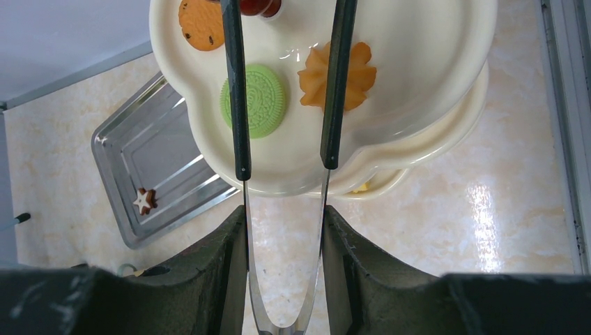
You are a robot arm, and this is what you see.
Operator: If a vertical line swept across the image from left to right, which would it hit last: the green cookie at pixel x=263, y=100 or the top tier at pixel x=418, y=56?
Robot: the top tier
Operator: Is it true or false that the top tier at pixel x=418, y=56 lies on the side of the green cookie at pixel x=263, y=100 opposite the right?
Robot: false
